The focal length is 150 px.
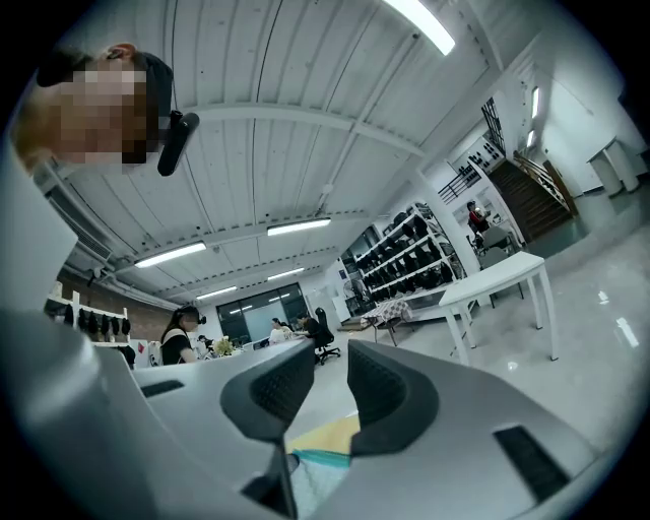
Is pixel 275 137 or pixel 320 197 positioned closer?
pixel 275 137

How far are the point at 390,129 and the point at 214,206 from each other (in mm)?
2801

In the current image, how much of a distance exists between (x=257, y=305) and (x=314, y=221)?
3.414m

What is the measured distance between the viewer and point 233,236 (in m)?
2.400

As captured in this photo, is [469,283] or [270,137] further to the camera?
[270,137]

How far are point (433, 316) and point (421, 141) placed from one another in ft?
10.295

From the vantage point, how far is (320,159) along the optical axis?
1922mm

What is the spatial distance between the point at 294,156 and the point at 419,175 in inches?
89.29

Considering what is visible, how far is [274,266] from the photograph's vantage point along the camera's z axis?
14.624 feet

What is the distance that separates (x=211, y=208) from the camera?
6.122 ft

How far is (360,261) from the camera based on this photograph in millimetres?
3662

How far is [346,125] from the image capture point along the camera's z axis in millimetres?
1343

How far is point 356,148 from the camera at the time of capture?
1918mm

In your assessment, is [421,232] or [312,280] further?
[312,280]

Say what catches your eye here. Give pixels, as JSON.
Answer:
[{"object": "pouch", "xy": [315, 482]}, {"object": "table", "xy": [325, 437]}]

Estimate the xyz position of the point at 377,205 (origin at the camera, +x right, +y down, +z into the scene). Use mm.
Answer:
(1199, -1433, 3445)

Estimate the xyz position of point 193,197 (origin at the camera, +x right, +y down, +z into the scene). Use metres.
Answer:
(-1.759, -0.895, 1.544)

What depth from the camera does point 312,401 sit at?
1630 mm
